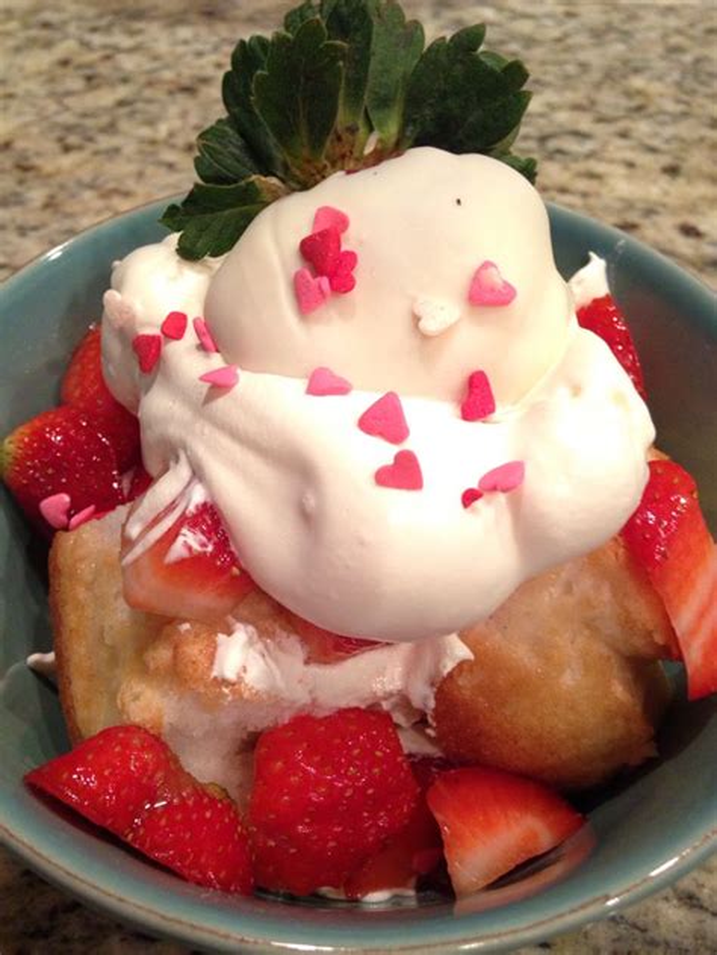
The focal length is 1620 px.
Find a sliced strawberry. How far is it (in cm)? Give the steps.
Position in the image: (152, 805)
Edge pixels: (67, 754), (251, 878)
Size in the image = sqrt((251 - 67)**2 + (878 - 754)**2) = 222 px
True size ~ 3.3 cm
Depth = focal length * true size / size in the image = 1620 * 3.3 / 222 = 24.1 cm
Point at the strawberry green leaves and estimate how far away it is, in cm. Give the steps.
Position in the image: (301, 96)
Edge pixels: (297, 185), (306, 20)
Size in the image = sqrt((306 - 297)**2 + (185 - 20)**2) = 165 px
True size ~ 2.7 cm
Depth = focal length * true size / size in the image = 1620 * 2.7 / 165 = 26.5 cm
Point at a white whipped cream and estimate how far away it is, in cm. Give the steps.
Position in the image: (321, 445)
Edge pixels: (103, 327), (643, 477)
Size in the image = sqrt((643 - 103)**2 + (477 - 327)**2) = 560 px
True size ~ 8.5 cm
Depth = focal length * true size / size in the image = 1620 * 8.5 / 560 = 24.6 cm
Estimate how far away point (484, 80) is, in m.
0.267
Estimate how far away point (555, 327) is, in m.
0.259
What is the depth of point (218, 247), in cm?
27.5
